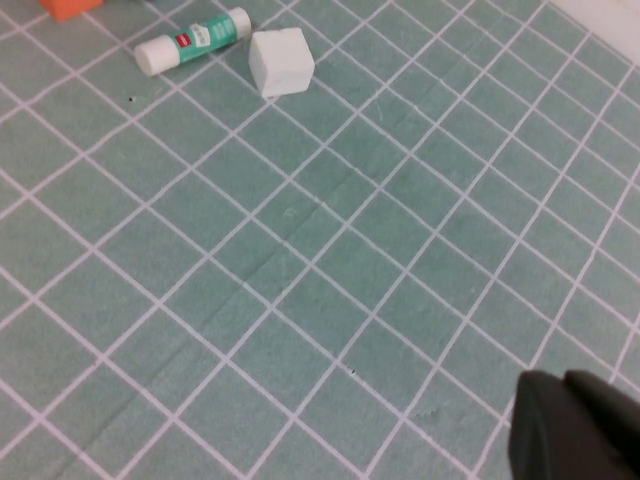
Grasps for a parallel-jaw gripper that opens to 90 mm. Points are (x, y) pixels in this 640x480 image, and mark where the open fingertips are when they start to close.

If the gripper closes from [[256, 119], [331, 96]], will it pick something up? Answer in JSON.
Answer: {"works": false, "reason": "misses"}

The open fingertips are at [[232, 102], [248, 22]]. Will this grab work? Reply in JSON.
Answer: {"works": false, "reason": "slips"}

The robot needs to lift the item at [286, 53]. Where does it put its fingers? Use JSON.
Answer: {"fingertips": [[230, 52], [324, 89]]}

